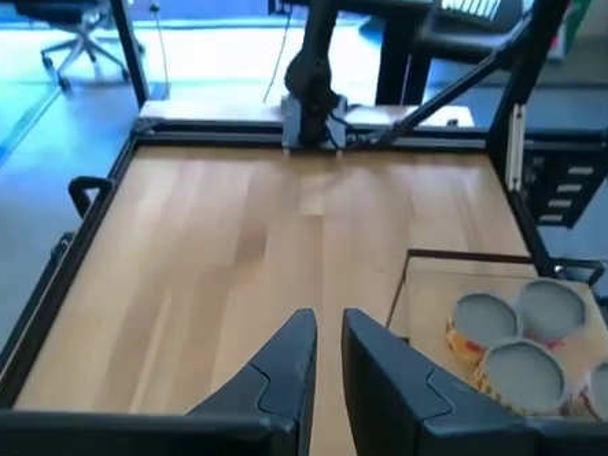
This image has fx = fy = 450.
| fingertips to the can at pixel [483, 323] | 36 centimeters |
